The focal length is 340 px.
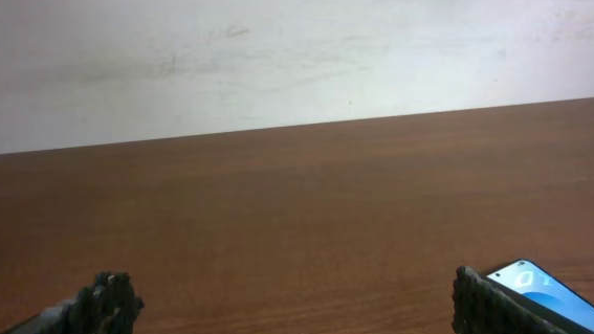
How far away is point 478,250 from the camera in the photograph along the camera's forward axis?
331mm

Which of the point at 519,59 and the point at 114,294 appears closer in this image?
the point at 114,294

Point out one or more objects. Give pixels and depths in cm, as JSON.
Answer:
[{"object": "plain white wall", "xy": [297, 44], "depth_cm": 55.8}]

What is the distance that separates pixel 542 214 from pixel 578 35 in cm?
40.6

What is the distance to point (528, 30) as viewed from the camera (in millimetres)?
568

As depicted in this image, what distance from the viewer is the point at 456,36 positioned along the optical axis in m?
0.565

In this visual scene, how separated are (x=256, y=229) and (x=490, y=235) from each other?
0.250 metres

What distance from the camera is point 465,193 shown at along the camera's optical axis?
41.5 cm

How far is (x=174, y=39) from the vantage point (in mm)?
542

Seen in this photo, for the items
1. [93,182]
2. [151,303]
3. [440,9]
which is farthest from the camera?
[440,9]

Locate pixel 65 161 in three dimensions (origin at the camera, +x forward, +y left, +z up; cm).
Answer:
(57.3, 39.3, 0.9)

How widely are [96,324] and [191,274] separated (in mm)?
272

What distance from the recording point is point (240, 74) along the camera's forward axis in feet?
1.892

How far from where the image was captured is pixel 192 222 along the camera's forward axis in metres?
0.406

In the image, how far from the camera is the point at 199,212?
1.385ft

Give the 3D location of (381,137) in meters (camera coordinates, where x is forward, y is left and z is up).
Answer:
(0.565, -0.141, 0.049)

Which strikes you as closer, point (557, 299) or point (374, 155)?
point (557, 299)

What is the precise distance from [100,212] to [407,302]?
1.260 ft
